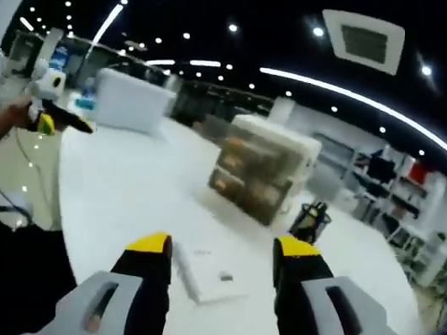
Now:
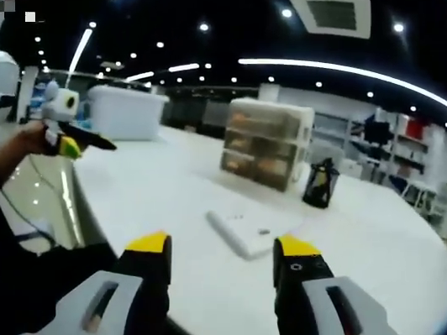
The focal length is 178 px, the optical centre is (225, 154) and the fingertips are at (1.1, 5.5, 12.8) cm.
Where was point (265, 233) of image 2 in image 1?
[227, 279]
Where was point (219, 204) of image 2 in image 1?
[192, 230]
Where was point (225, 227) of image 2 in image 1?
[185, 261]
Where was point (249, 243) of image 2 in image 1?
[204, 288]
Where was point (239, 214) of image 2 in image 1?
[206, 249]
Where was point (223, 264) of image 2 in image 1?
[178, 305]
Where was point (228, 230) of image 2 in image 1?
[187, 266]
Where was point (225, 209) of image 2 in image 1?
[195, 238]
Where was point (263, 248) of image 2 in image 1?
[221, 295]
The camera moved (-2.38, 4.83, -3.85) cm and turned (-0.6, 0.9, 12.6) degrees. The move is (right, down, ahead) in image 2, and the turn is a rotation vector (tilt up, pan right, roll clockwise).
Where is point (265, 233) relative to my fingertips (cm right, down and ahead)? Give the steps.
In image 1: (227, 279)
Lens distortion: too large to triangulate
Depth by eye ≈ 24.4 cm
Right of the camera ≈ 6.1 cm
Down from the camera ≈ 11.9 cm
Offset = (right, down, depth) - fingertips = (6.1, 11.9, 24.4) - (1.1, 5.5, 12.8) = (5.0, 6.4, 11.6) cm
If I closed now, would that point be between the fingertips? no
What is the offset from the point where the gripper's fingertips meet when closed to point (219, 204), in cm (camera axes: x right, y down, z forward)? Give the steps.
In image 1: (192, 230)
Lens distortion: too large to triangulate
Depth by eye ≈ 34.3 cm
Right of the camera ≈ -1.1 cm
Down from the camera ≈ 9.8 cm
Offset = (right, down, depth) - fingertips = (-1.1, 9.8, 34.3) - (1.1, 5.5, 12.8) = (-2.2, 4.3, 21.5) cm
If I closed now, would that point be between the fingertips? no
